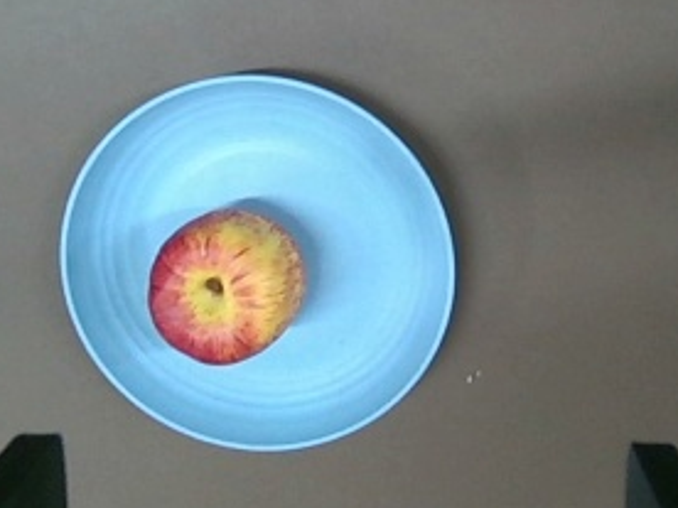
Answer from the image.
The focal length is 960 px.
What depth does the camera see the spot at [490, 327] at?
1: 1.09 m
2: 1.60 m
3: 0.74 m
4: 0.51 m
4
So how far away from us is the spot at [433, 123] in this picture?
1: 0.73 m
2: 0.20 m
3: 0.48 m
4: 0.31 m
3
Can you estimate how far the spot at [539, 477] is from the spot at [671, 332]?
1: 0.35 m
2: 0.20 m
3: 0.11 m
3
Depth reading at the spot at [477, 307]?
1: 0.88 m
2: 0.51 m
2
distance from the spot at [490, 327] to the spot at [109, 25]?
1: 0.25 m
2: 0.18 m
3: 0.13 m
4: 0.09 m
1
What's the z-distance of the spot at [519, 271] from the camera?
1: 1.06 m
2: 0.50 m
2
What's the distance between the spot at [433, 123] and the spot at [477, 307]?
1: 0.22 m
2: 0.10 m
2
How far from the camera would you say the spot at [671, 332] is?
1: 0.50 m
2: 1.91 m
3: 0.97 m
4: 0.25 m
1
